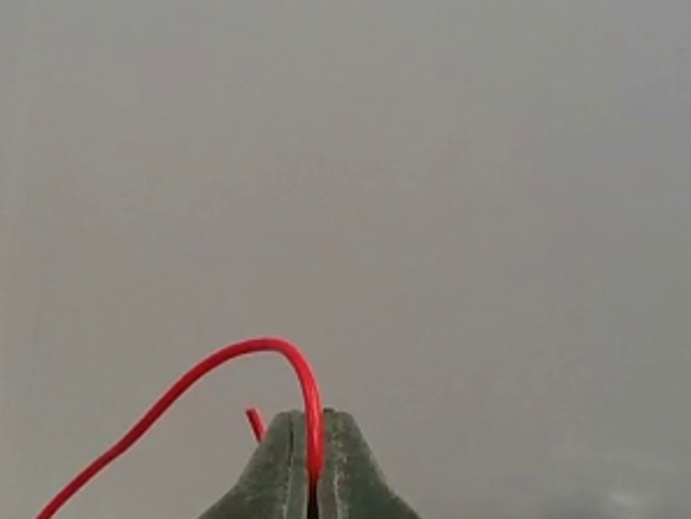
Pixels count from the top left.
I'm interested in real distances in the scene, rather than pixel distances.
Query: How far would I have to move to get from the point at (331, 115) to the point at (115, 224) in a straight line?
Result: 16.3 centimetres
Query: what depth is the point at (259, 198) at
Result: 52.9 centimetres
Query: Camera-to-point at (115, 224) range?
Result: 56.7 centimetres
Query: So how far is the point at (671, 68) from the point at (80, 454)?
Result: 47.1 centimetres
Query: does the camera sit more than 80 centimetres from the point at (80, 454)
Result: nope
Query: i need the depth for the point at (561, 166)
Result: 46.9 centimetres
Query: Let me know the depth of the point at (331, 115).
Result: 49.6 centimetres
